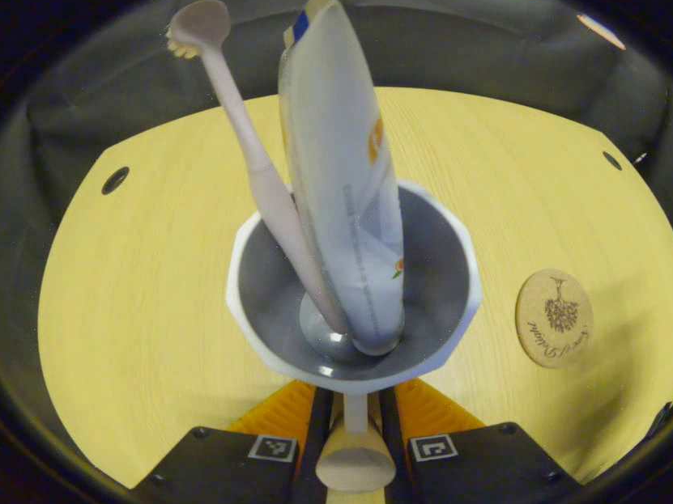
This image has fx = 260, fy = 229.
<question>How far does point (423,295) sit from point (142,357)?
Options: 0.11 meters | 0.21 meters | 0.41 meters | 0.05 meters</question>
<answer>0.21 meters</answer>
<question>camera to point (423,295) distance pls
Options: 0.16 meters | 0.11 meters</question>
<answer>0.11 meters</answer>
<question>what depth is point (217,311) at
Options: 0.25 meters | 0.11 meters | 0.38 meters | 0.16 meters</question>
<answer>0.16 meters</answer>
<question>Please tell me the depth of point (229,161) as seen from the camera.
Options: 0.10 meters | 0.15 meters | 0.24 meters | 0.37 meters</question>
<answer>0.24 meters</answer>
